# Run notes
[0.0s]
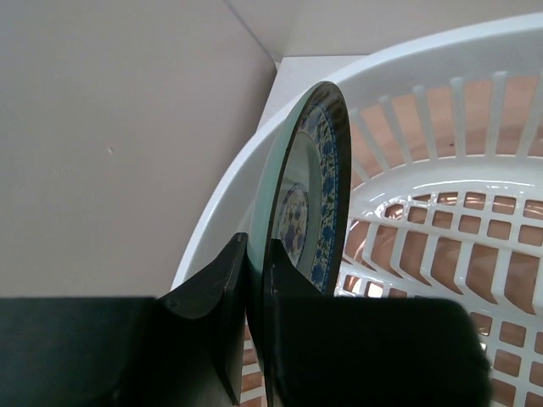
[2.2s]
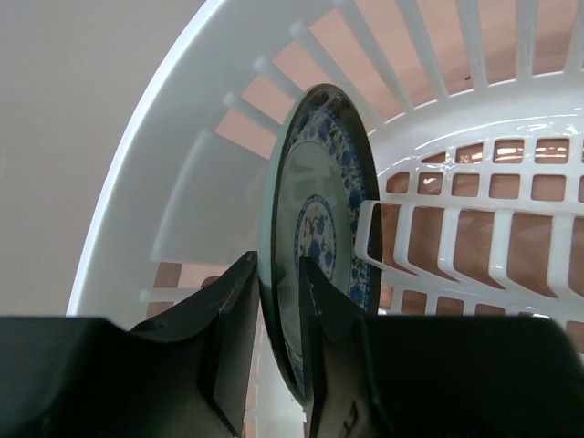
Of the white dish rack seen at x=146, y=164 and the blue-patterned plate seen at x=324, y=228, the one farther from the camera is the blue-patterned plate.
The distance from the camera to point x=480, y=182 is 9 inches.
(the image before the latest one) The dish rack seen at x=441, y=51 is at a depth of 7 inches.
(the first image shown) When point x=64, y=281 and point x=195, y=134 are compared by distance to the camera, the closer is point x=64, y=281.
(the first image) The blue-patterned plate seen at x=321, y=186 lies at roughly 8 inches from the camera.
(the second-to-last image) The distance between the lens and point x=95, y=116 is 12 inches.
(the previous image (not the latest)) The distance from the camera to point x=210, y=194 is 18 inches.
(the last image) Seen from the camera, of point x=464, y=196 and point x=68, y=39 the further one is point x=68, y=39.
